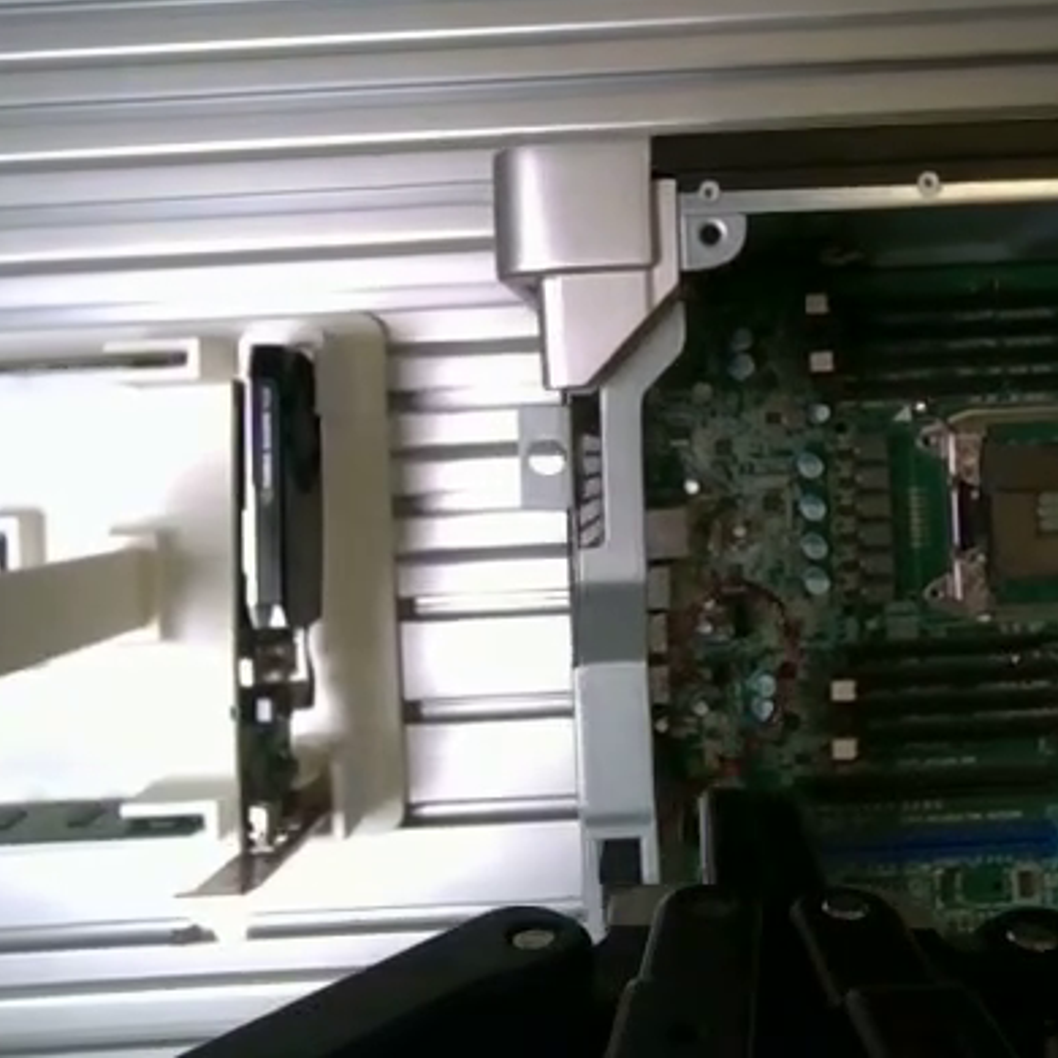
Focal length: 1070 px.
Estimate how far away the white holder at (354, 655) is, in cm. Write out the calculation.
True span: about 17.7 cm
Edges: (88, 332), (110, 798)
Span in the image = sqrt((110 - 88)^2 + (798 - 332)^2) = 467 px
Distance = focal length * true span / span in the image = 1070 * 17.7 / 467 = 40.6 cm
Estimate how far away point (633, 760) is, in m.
0.239
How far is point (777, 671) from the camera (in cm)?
39.0
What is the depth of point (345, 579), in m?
0.398
